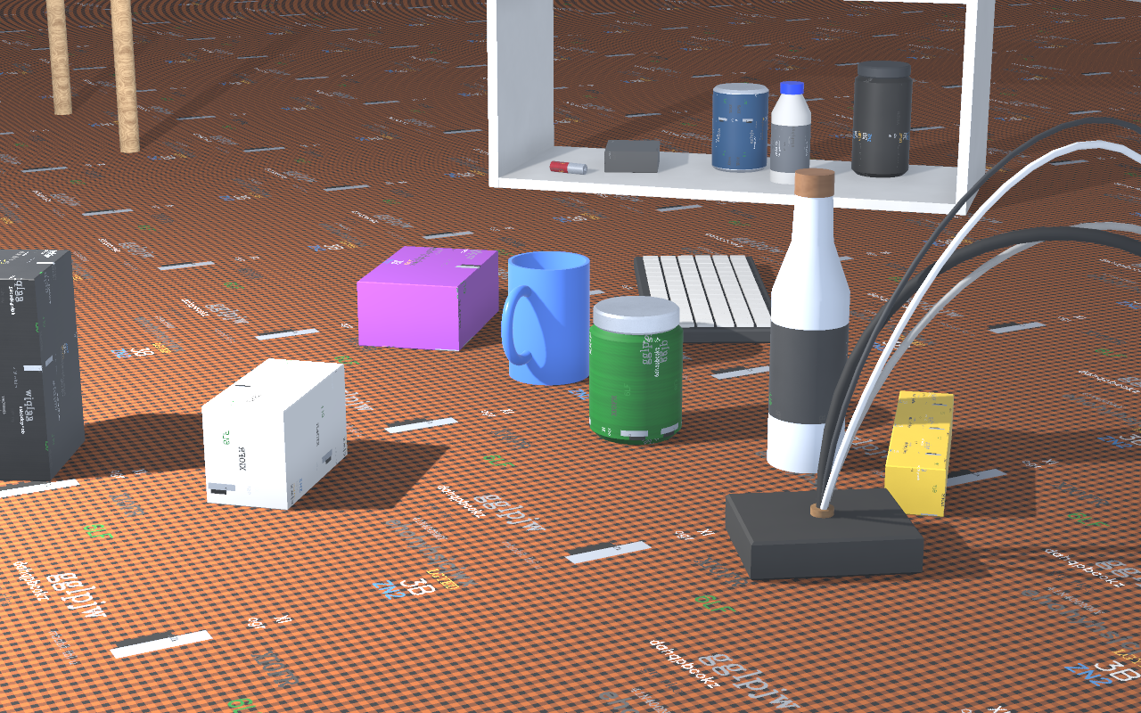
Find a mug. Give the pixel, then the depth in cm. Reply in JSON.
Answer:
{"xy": [547, 317], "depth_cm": 172.8}

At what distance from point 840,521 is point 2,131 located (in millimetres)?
2023

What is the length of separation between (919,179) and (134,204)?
3.324ft

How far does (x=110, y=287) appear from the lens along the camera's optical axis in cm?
208.4

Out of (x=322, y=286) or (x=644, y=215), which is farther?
(x=644, y=215)

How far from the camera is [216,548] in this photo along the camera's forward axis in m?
1.376

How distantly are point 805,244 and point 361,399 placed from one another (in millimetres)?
437

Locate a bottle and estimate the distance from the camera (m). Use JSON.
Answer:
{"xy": [807, 330], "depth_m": 1.491}

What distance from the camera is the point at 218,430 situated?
144.2cm

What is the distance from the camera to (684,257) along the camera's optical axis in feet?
7.021

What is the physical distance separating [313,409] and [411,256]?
48.5cm

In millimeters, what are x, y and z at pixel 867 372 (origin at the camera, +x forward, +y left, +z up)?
(1780, -269, -15)

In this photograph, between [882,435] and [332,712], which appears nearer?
[332,712]

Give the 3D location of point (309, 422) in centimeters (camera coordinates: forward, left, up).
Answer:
(147.9, 19.6, -4.9)

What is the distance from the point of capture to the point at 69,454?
1555 mm

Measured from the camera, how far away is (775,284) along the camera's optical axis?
4.944 ft

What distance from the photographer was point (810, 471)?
1.522 m

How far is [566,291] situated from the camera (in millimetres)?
1725

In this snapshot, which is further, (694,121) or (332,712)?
(694,121)
